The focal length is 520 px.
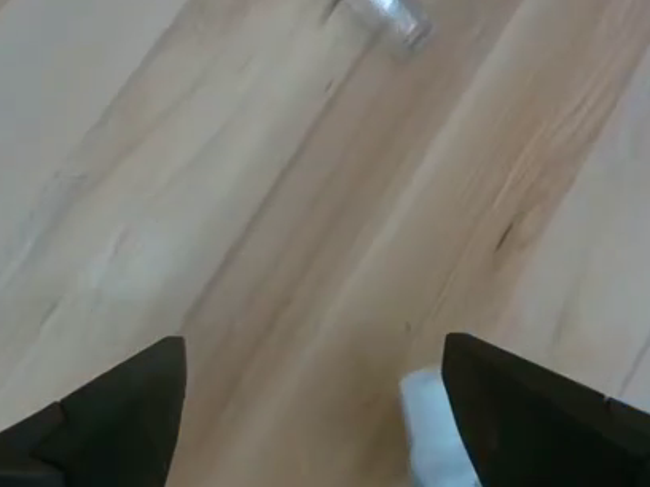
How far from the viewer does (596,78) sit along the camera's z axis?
0.181 metres

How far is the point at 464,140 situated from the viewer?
0.168 meters

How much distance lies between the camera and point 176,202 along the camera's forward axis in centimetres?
14.7

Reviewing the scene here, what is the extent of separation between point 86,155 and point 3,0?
5.5 centimetres

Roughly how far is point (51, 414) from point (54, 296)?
81 mm

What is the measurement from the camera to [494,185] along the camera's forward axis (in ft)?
0.549

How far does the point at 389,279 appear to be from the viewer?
156 millimetres

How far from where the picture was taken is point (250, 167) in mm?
153

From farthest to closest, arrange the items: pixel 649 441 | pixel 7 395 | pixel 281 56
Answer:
pixel 281 56 → pixel 7 395 → pixel 649 441

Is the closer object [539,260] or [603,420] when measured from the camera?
[603,420]

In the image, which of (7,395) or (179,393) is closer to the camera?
(179,393)

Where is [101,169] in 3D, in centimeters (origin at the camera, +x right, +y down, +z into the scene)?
(-6.5, -2.2, 14.5)

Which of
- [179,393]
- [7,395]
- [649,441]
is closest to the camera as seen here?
[649,441]

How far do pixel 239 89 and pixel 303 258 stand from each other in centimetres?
5.5

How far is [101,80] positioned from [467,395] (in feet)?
0.431

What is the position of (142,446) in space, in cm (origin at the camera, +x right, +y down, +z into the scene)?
(-2.8, 3.1, 7.5)

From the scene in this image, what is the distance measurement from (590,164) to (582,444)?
129 mm

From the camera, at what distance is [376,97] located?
16.5 cm

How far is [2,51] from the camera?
0.475ft

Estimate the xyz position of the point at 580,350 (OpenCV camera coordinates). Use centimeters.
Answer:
(7.7, 3.3, 16.4)

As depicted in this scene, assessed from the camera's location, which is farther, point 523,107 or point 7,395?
point 523,107

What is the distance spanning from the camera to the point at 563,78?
17.9 cm
